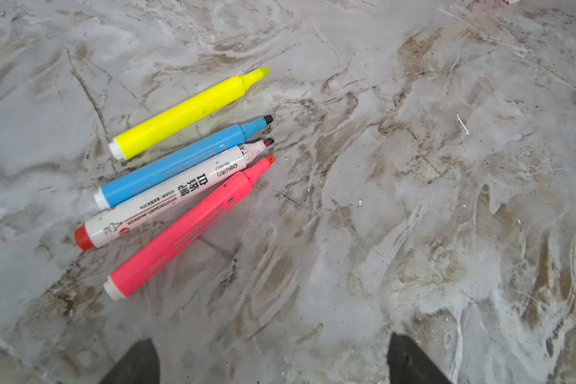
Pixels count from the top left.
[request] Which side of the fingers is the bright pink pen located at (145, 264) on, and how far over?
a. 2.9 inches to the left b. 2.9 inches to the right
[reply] a
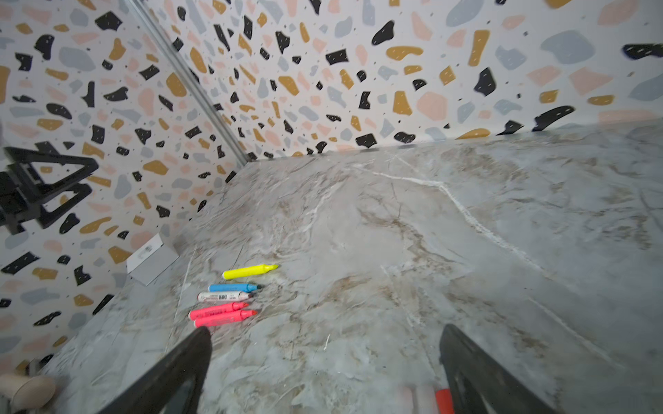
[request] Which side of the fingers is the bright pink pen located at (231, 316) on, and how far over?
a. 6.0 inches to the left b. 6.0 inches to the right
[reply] a
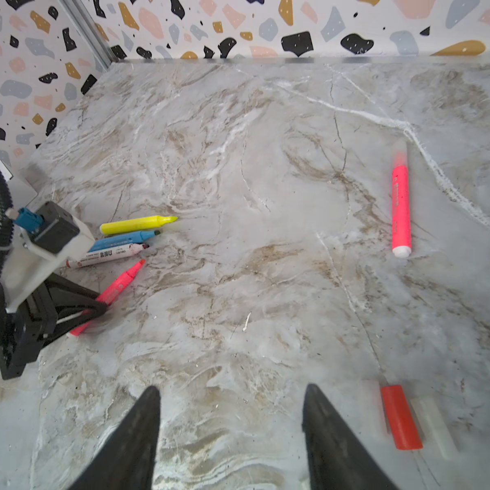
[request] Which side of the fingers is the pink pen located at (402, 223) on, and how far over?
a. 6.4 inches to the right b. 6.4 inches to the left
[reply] a
